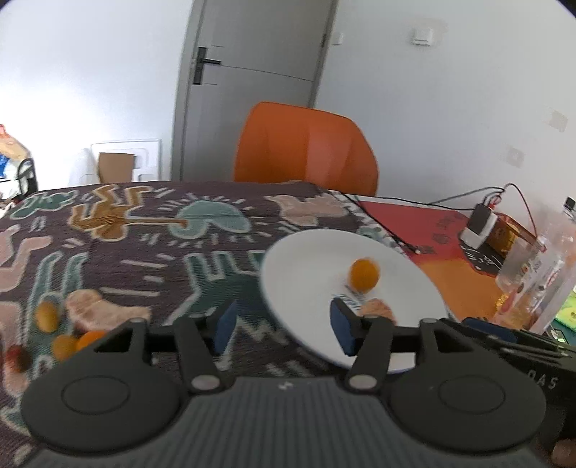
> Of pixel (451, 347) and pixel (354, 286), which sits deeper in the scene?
pixel (354, 286)
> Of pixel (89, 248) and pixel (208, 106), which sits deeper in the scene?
pixel (208, 106)
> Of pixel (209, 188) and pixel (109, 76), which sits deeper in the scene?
pixel (109, 76)
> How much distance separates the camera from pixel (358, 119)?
1.260 metres
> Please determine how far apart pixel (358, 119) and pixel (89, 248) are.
1.336 metres
